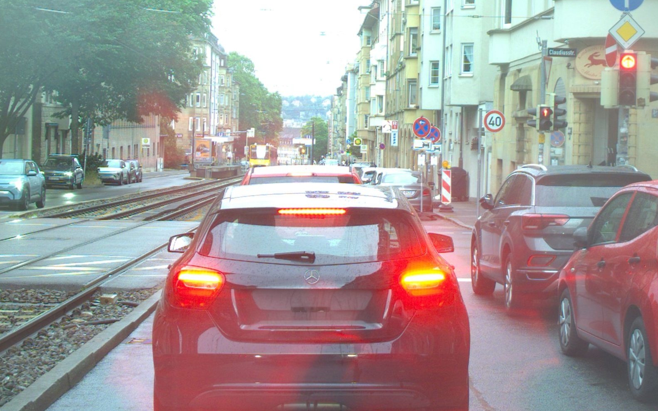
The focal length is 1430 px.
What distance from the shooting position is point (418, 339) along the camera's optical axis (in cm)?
763

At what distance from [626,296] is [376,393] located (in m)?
3.01

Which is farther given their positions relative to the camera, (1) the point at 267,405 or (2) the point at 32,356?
(2) the point at 32,356

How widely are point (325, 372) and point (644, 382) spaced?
9.15 ft

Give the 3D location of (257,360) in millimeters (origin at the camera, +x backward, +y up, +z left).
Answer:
(-7517, -807, 376)

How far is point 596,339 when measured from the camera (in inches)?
432

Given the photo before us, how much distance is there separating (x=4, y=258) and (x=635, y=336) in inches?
527

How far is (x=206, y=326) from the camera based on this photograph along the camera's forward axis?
7.62m

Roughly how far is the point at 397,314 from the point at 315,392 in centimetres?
60

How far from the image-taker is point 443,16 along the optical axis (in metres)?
72.6

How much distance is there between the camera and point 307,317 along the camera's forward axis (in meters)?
7.56

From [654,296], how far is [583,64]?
89.9ft

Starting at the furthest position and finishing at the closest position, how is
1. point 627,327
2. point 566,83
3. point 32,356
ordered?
point 566,83
point 32,356
point 627,327

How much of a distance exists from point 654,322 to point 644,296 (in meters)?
0.25

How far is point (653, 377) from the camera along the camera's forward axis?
9242 millimetres

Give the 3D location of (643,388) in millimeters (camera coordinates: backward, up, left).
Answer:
(-9466, -1206, -2084)

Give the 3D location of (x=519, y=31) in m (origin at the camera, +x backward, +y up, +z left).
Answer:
(-47.96, 5.80, -6.40)

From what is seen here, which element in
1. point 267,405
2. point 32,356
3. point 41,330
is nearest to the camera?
point 267,405

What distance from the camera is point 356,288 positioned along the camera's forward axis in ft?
24.9

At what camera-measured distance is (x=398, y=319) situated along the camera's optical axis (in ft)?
24.2

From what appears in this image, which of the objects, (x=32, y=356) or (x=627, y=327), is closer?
(x=627, y=327)

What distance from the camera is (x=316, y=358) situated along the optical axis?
297 inches

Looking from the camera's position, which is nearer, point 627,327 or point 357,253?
point 357,253
